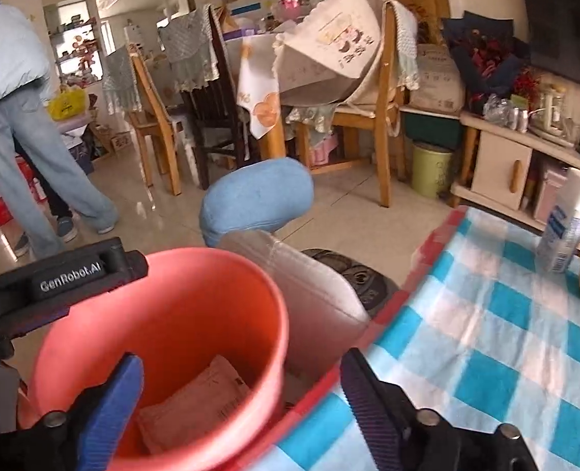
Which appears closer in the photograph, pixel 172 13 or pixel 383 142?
pixel 383 142

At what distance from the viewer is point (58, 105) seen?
213.2 cm

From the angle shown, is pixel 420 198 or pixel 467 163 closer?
pixel 467 163

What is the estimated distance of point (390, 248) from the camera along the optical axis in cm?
114.8

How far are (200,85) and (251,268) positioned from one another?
1171mm

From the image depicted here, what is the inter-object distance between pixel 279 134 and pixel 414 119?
2.187 ft

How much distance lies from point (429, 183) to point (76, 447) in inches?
63.10

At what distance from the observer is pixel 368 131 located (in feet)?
5.889

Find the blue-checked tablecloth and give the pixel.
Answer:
(500, 389)

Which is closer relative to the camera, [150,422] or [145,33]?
[150,422]

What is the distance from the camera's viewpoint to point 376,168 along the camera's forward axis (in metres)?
1.791

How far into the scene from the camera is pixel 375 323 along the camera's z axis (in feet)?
0.898

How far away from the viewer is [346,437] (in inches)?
7.06

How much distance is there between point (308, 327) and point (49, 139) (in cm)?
139.2

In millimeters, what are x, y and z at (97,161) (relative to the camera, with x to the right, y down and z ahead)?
(-1948, -835, 2738)

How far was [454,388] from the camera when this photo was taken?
0.667 ft

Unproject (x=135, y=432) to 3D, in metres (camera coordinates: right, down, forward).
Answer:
(-0.172, 0.226, 0.273)

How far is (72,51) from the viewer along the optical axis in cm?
267.0
